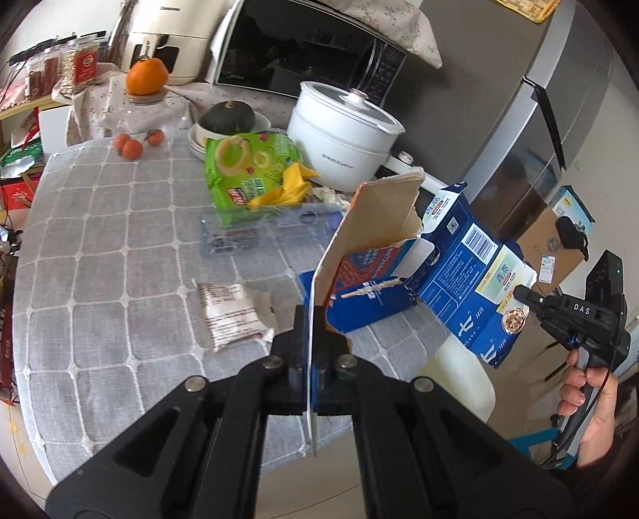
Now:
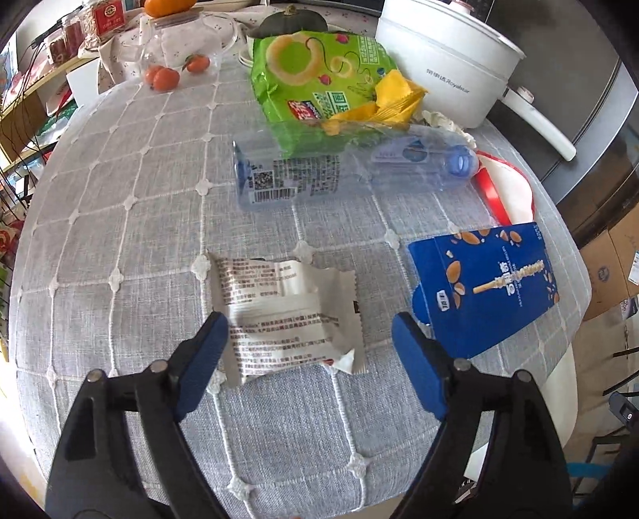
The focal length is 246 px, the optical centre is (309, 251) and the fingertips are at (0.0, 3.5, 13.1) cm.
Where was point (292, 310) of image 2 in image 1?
[240, 307]
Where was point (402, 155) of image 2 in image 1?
[298, 220]
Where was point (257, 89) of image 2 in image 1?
[208, 179]
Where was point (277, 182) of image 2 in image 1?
[226, 243]
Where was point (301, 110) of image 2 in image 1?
[235, 195]
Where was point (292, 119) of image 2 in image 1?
[230, 203]
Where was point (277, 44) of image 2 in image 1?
[222, 146]
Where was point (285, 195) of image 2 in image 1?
[230, 250]
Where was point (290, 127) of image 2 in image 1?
[229, 210]
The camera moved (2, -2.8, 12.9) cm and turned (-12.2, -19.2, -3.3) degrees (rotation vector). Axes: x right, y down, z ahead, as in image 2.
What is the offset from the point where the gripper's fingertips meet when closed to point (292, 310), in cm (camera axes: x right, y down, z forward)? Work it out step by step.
Match in image 1: (240, 307)
Lens distortion: small
With the camera's turn undone = (240, 307) rotated by (12.2, 19.2, 3.3) degrees = (324, 251)
Disparity in y = 251 − 310 = -59 px
Pixels from centre = 251 − 251 = 0 px
Depth = (focal length × move down − pixels from centre × move ahead) ÷ disparity = (246 × (-2.8) − 0 × 12.9) ÷ (-59) = (-688.8 − 0) ÷ (-59) = -688.8 ÷ (-59) = 11.7 cm
Right of the camera = (x − centre x) × depth ÷ focal length = (292 − 309) × 11.7 ÷ 246 = -0.8 cm
Down from the camera = (y − centre y) × depth ÷ focal length = (310 − 251) × 11.7 ÷ 246 = 2.8 cm
From the fingertips = (right, down, depth) − fingertips = (-0.8, 2.8, 11.7) − (0.0, 3.5, 13.1) = (-0.8, -0.7, -1.4) cm
If I closed now, would that point be between the fingertips? yes
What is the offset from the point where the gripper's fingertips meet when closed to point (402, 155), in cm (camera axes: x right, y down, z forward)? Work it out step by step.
Match in image 1: (298, 220)
Lens distortion: too large to triangulate
Depth by eye ≈ 17.5 cm
Right of the camera ≈ 7.4 cm
Down from the camera ≈ -7.7 cm
From the fingertips = (right, down, depth) − fingertips = (7.4, -7.7, 17.5) − (0.0, 3.5, 13.1) = (7.4, -11.2, 4.4) cm
If I closed now, would that point be between the fingertips? no
